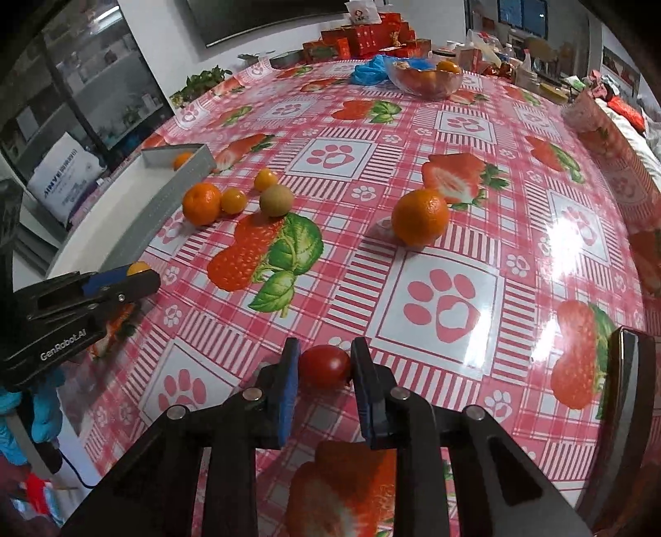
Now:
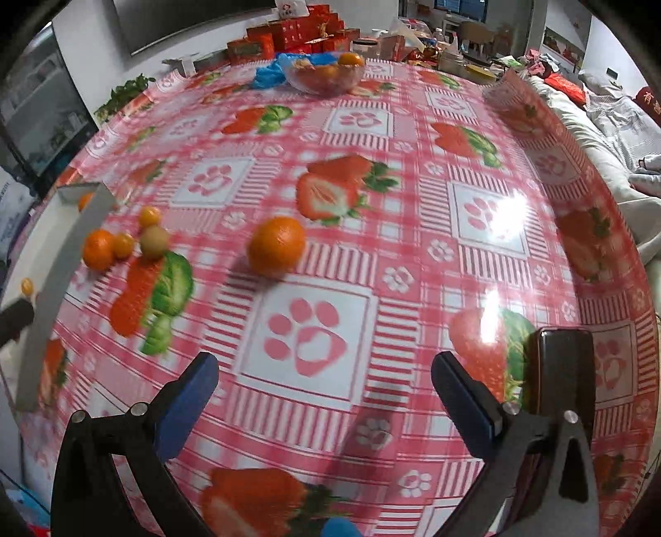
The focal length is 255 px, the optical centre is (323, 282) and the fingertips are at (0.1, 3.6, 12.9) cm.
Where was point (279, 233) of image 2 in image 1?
[431, 203]
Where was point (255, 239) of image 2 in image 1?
[405, 207]
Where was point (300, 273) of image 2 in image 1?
[437, 247]
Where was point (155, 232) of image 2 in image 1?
[279, 191]
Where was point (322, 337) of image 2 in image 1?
[461, 307]
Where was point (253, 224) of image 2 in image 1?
[385, 198]
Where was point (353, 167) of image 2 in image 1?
[470, 163]
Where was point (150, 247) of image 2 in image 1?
[274, 203]
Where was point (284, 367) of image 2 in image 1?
[425, 332]
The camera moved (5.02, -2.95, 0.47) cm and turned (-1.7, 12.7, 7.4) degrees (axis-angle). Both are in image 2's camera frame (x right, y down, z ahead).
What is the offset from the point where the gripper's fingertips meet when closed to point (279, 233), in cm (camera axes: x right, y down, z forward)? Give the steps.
Same point in image 1: (431, 203)
Lens distortion: too large to triangulate
Depth ≈ 13.8 cm
Right of the camera = (x − centre x) × depth / focal length = (279 − 323) × 13.8 / 255 = -2.4 cm
Down from the camera = (y − centre y) × depth / focal length = (233 − 282) × 13.8 / 255 = -2.7 cm
Offset = (right, down, depth) − fingertips = (-2.4, -2.7, 13.8) − (0.1, 3.6, 12.9) = (-2.5, -6.3, 0.9) cm
Between the fingers? no
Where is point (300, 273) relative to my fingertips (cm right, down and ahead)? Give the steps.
Same point in image 1: (437, 247)
Lens distortion: too large to triangulate
Depth ≈ 16.3 cm
Right of the camera = (x − centre x) × depth / focal length = (300 − 323) × 16.3 / 255 = -1.5 cm
Down from the camera = (y − centre y) × depth / focal length = (273 − 282) × 16.3 / 255 = -0.6 cm
Offset = (right, down, depth) − fingertips = (-1.5, -0.6, 16.3) − (0.1, 3.6, 12.9) = (-1.6, -4.2, 3.4) cm
Between the fingers? no
